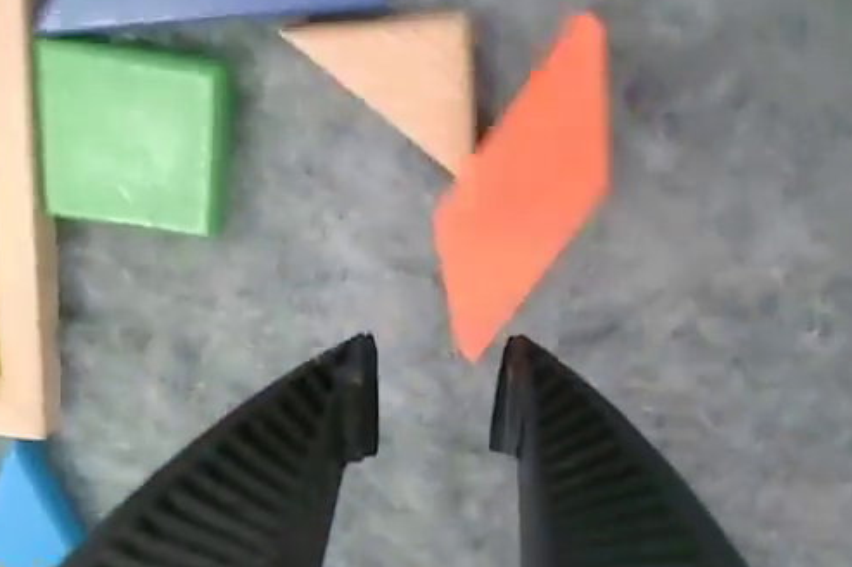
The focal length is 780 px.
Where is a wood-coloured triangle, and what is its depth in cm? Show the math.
Position in the image: (405, 73)
Endpoints: (367, 104), (440, 13)
Size in pixels = √((440 − 367)² + (104 − 13)²) = 117 px
Real size ≈ 2.2 cm
Depth = focal length × real size ÷ size in pixels = 780 × 2.2 ÷ 117 = 14.7 cm
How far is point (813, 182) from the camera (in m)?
0.162
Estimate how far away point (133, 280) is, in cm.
17.3
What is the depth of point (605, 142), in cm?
15.1
